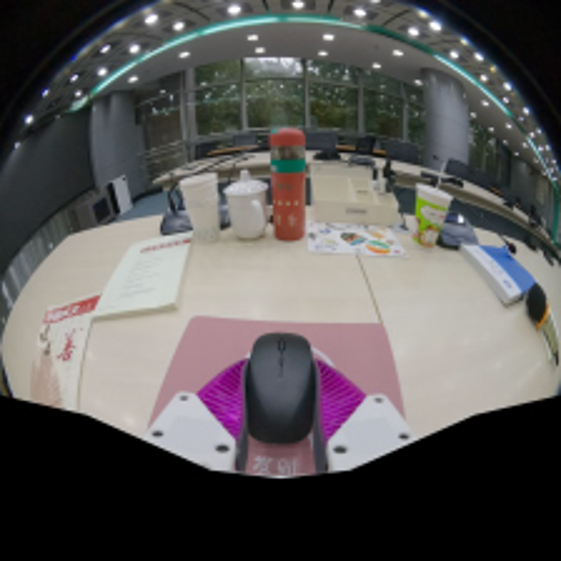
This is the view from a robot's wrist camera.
So how far is the spot at pixel (266, 414) from the spot at pixel (369, 391), in millimeters? Just the number. 126
In this picture, how far from the camera is the spot at pixel (306, 123), in millimeters? Just the number. 3906
Is the spot at pixel (296, 409) less than 61 mm away from where the picture was taken? No.
If I drew a straight line from the spot at pixel (376, 181) to the spot at pixel (374, 379), how long would it be, in millimeters? Just the number. 513
